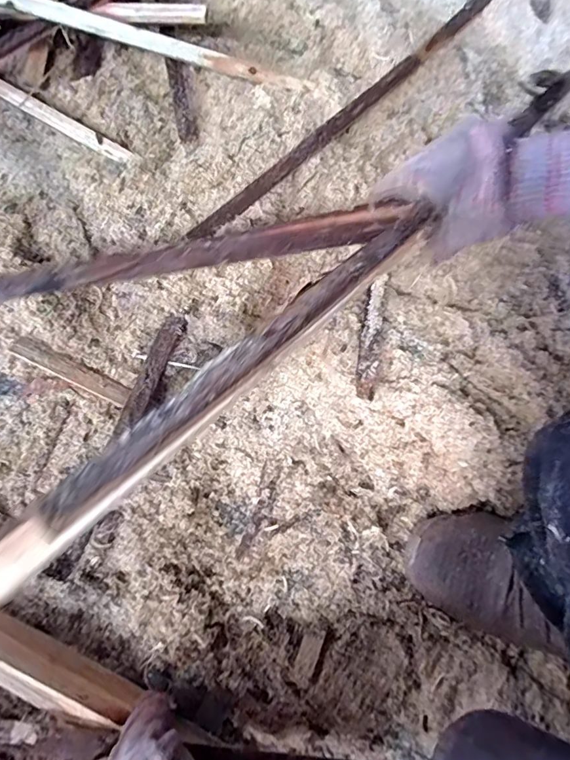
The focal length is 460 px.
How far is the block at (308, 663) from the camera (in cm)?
37.5
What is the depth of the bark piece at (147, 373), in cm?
41.9
